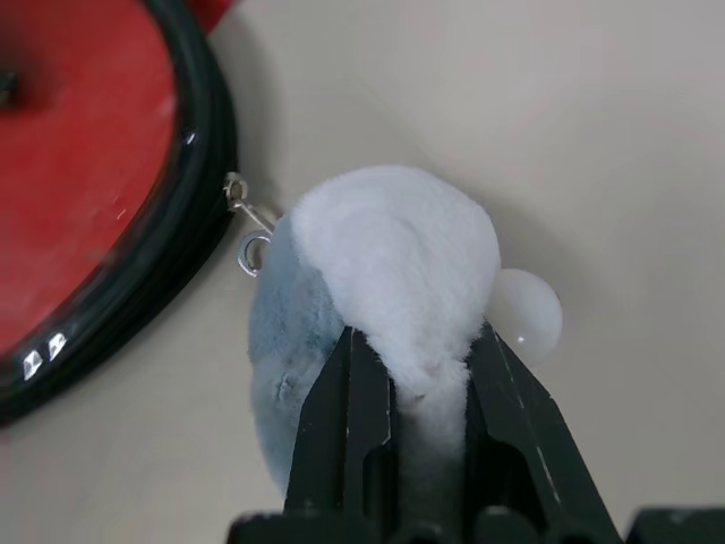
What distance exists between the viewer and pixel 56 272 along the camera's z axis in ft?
0.456

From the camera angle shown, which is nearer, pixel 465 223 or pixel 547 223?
pixel 465 223

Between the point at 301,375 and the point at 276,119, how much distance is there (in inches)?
4.22

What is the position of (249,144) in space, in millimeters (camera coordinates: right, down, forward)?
(-38, -46, 160)

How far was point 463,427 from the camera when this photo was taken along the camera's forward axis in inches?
2.64

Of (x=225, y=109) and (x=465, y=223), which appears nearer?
(x=465, y=223)

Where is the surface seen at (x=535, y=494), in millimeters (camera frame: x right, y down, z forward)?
(22, 28, 56)

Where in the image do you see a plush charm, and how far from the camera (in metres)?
(378, 283), 0.074 metres

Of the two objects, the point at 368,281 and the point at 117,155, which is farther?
the point at 117,155

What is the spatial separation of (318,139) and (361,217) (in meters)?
0.087

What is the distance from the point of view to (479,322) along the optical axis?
0.255 feet

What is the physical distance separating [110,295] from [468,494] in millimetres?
114

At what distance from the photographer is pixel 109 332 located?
0.443ft

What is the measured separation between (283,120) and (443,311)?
0.384 ft

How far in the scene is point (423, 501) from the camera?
0.067 m

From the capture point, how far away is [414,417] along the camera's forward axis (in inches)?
2.62

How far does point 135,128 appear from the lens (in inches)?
5.71

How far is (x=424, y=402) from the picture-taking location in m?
0.067
